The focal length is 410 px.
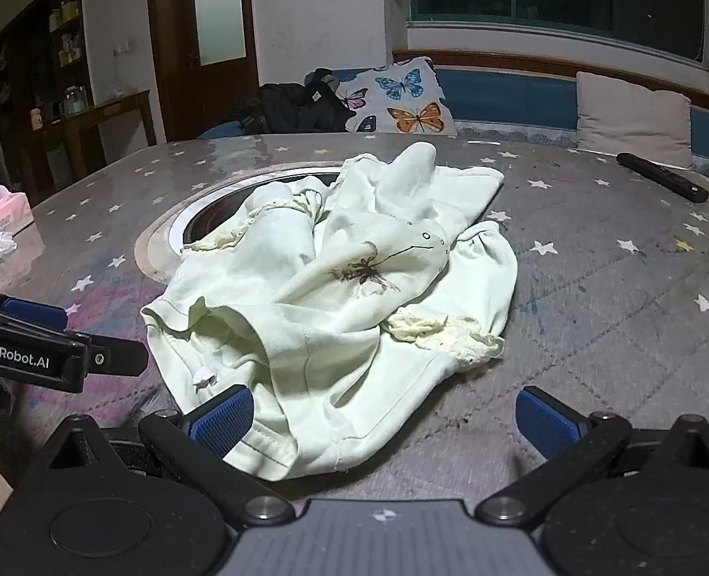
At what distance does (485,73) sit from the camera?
5.348ft

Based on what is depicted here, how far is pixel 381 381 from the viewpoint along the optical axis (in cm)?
18.6

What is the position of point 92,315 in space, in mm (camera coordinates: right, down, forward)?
(-210, 21, 276)

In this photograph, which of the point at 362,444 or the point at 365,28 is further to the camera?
the point at 365,28

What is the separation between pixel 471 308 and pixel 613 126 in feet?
5.616

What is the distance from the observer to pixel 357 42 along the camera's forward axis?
1871 millimetres

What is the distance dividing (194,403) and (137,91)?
3037 mm

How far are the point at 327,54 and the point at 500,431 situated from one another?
2238 millimetres

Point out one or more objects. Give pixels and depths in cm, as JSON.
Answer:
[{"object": "star-printed grey tablecloth", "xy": [630, 306], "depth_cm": 23.1}]

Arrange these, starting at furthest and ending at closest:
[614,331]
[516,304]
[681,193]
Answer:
[681,193]
[516,304]
[614,331]

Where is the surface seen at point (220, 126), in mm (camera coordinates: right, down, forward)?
(-583, -687, 1585)

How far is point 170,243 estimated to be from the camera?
37.6 cm

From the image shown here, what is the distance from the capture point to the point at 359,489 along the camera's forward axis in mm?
154

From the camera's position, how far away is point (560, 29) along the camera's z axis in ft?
6.350

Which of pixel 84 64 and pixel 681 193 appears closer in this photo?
pixel 681 193

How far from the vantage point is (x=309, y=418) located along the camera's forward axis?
0.554ft

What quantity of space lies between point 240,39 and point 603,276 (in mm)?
2742

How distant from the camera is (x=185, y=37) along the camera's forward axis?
7.596 ft
